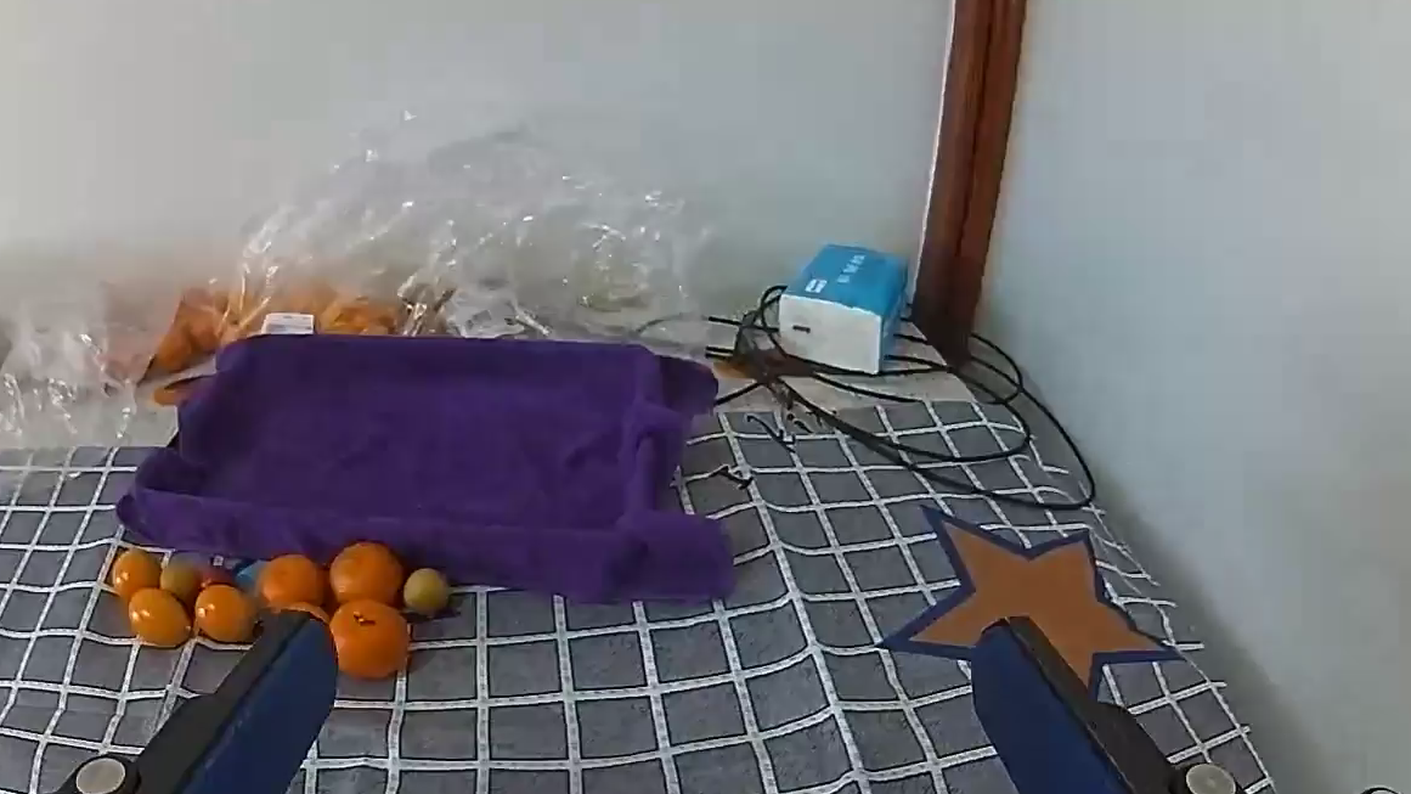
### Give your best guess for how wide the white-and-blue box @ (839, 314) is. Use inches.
4 inches.

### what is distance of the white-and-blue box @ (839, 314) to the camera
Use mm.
591 millimetres.

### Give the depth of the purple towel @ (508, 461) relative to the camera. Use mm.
487 millimetres.

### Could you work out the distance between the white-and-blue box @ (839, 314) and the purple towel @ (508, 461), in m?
0.29 metres.

